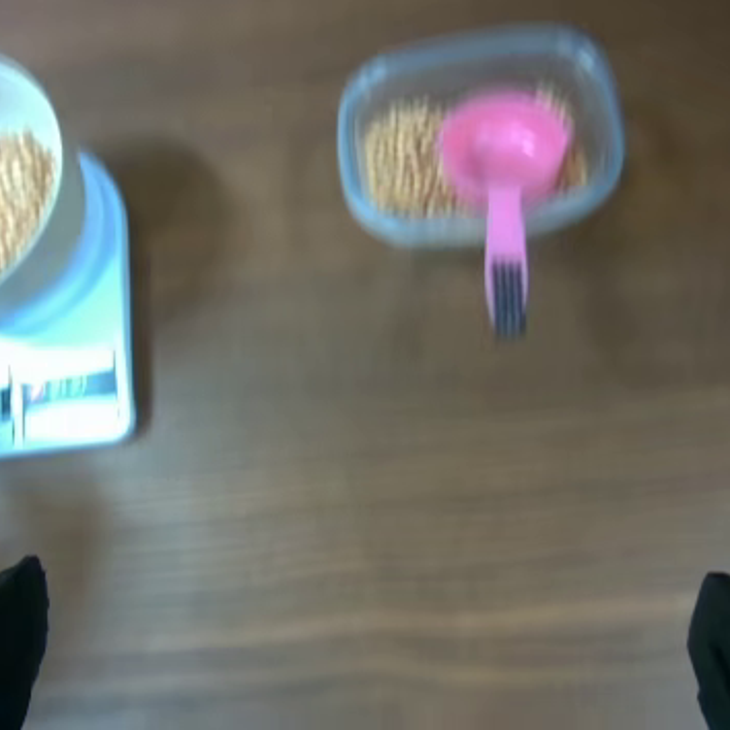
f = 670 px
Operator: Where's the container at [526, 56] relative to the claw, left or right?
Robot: right
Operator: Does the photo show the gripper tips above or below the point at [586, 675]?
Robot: Above
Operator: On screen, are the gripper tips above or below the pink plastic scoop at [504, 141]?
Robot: Below
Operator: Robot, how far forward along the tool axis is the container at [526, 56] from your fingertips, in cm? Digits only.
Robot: 36.8
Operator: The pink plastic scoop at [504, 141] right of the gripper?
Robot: Yes
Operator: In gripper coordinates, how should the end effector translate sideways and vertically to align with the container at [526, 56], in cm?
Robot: 9.1 right, 7.0 up
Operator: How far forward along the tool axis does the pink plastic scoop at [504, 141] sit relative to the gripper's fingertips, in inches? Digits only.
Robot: 14.2
